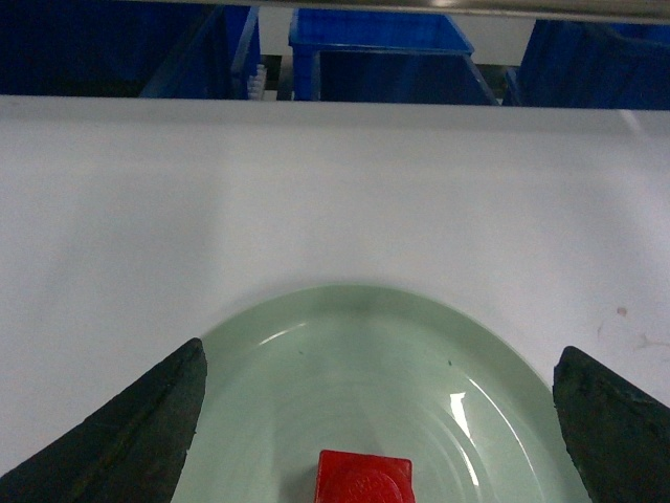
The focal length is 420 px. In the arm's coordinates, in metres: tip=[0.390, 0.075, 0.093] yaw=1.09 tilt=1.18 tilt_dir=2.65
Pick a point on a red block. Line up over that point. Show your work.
Red block: at (363, 480)
Spot straight below the gripper: (358, 445)
Offset right in the picture ≈ -0.002 m
Offset up in the picture ≈ -0.020 m
Picture right, in the arm's axes = (cos(yaw), sin(yaw)) = (cos(1.09), sin(1.09)) = (0.462, 0.887)
Picture up, in the arm's axes = (-sin(yaw), cos(yaw)) = (-0.887, 0.462)
Move = offset right × picture right + offset up × picture up = -0.002 × (0.462, 0.887) + (-0.020) × (-0.887, 0.462) = (0.017, -0.011) m
Goal = tip + move = (0.390, 0.075) + (0.017, -0.011) = (0.407, 0.064) m
Length of the move = √(0.017² + (-0.011)²) = 0.02025 m
Lined up already (within 0.02 m)? 0.02025 ≥ 0.02, so no
